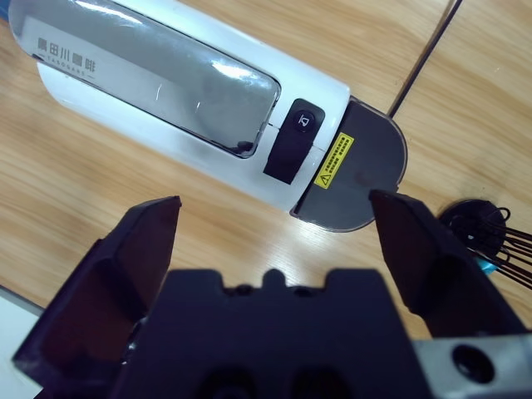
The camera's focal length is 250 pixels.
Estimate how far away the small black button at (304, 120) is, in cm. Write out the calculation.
Real span ≈ 1.2 cm
Endpoints: (304, 110), (304, 131)
Span in the image = 131 − 110 = 21 px
Distance from the camera = focal length × real span ÷ span in the image = 250 × 1.2 ÷ 21 = 14.3 cm
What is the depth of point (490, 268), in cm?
30.9
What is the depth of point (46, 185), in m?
0.39
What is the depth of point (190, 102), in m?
0.15
